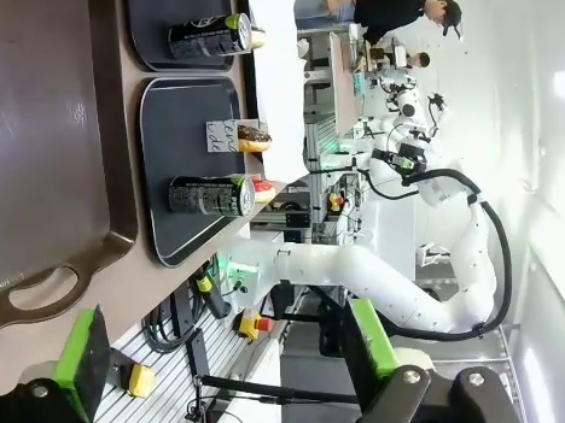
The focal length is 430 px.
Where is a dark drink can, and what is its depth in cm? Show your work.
Location: (225, 195)
Opposite edges: (168, 195), (254, 195)
Size in the image = 254 - 168 = 86 px
Physical size ≈ 12.2 cm
Depth = focal length × physical size / size in the image = 430 × 12.2 / 86 = 61.0 cm
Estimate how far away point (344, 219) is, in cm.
302.8
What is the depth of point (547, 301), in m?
2.48
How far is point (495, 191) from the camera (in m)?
3.68
